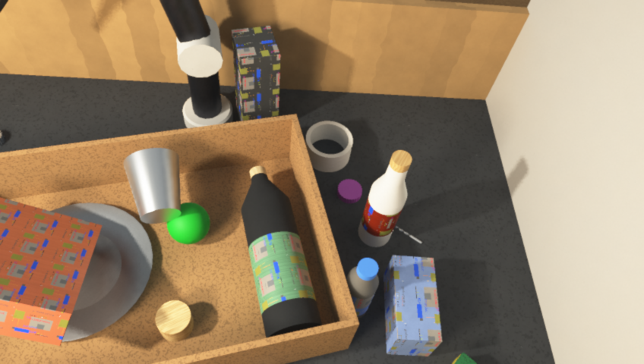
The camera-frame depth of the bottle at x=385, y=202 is 32.0 in.
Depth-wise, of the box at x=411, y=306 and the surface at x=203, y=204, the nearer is the box at x=411, y=306.
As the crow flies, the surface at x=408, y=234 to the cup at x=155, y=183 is 18.0 in.
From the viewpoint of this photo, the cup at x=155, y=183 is 31.6 in away.
